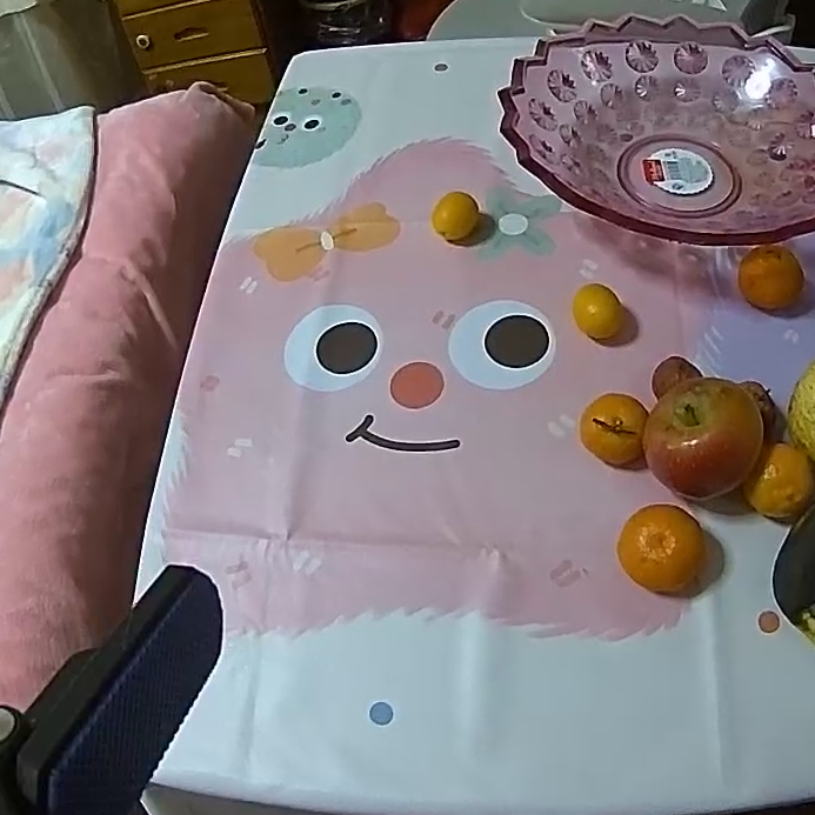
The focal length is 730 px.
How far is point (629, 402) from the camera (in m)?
0.407
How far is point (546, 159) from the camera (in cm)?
50.0
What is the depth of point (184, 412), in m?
0.449
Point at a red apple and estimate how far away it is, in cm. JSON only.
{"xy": [706, 428], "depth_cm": 36.2}
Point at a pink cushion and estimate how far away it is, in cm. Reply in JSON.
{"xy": [26, 572], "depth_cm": 52.0}
